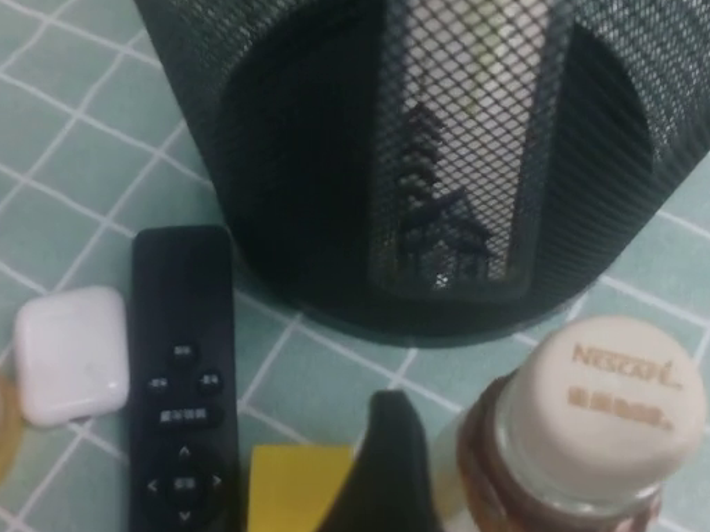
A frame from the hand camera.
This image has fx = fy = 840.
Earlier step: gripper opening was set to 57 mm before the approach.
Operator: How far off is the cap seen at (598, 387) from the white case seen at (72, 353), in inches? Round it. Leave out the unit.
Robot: 9
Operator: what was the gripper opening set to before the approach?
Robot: It was set to 57 mm.
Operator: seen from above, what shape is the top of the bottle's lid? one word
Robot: round
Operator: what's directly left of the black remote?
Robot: a small white rounded case
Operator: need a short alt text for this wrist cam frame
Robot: Bottle, remote and mesh holder on checked cloth
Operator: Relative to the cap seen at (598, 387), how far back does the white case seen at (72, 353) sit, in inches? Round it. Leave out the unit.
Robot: 7
